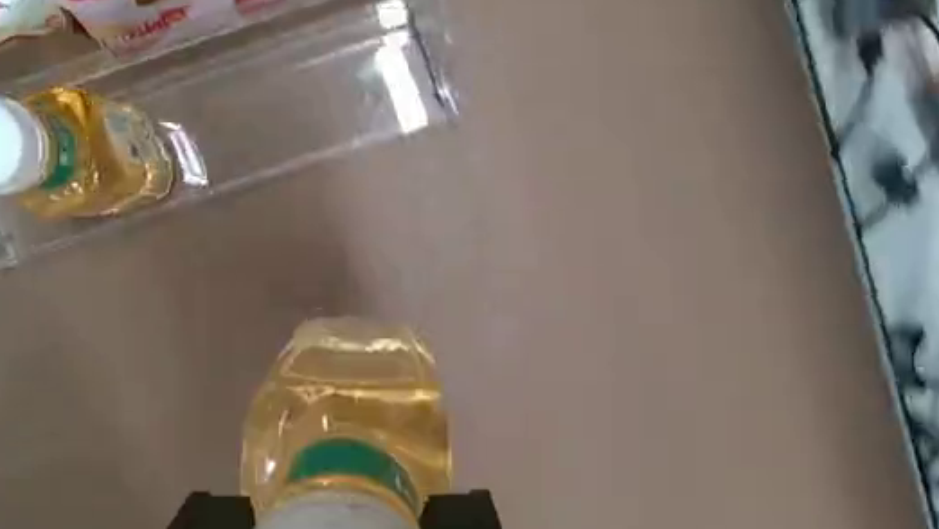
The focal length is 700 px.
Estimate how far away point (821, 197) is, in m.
0.460
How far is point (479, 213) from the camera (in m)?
0.457
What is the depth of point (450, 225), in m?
0.458
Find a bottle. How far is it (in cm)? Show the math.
Pixel: (74, 152)
Edges: (51, 90), (57, 216)
Size in the image = sqrt((57 - 51)^2 + (216 - 90)^2) = 126 px
Physical size: about 6.4 cm
Distance from the camera = focal length * physical size / size in the image = 700 * 6.4 / 126 = 35.6 cm
